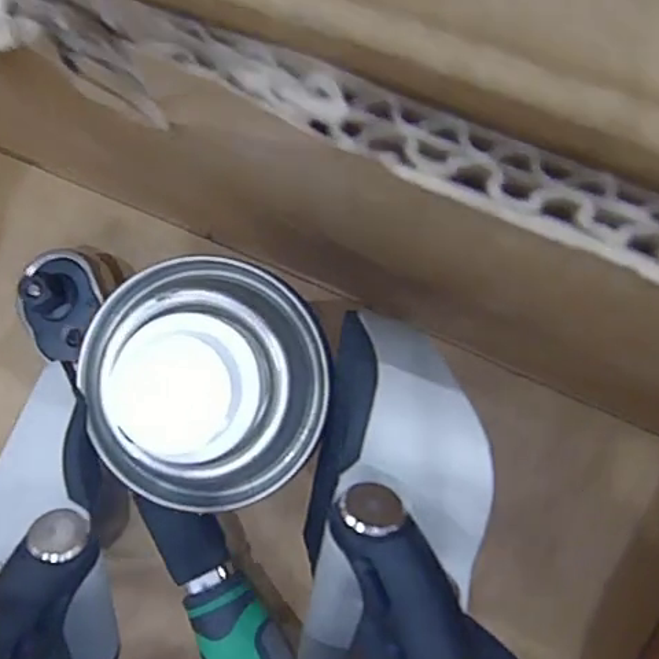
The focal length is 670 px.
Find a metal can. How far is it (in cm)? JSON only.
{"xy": [202, 370], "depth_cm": 10.1}
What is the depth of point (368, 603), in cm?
7.8
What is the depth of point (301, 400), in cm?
10.2
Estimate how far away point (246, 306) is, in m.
0.105
